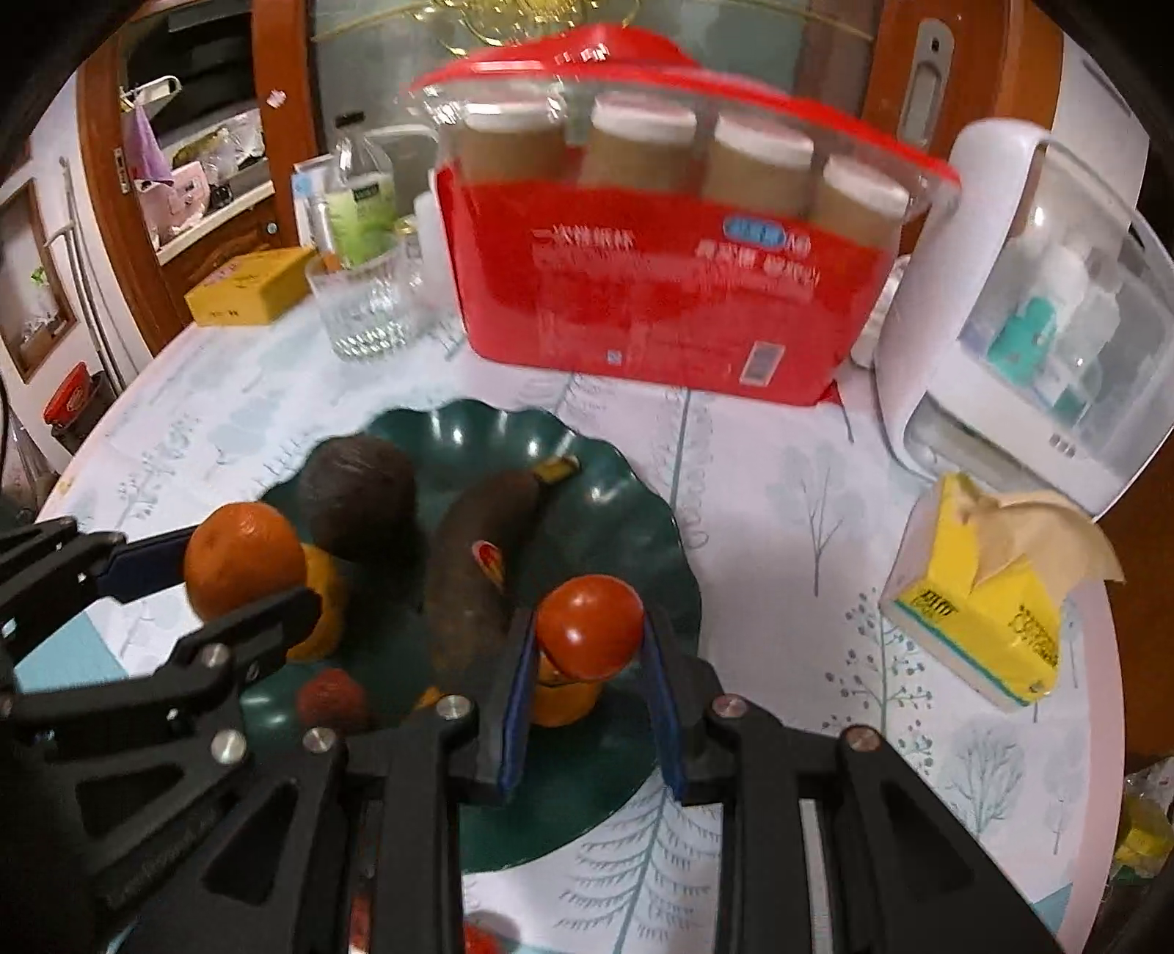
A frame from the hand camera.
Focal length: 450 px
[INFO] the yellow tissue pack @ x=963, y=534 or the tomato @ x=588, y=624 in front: the tomato
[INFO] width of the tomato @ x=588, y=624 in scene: 2.7 centimetres
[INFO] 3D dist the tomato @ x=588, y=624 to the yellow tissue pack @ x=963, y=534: 21.8 centimetres
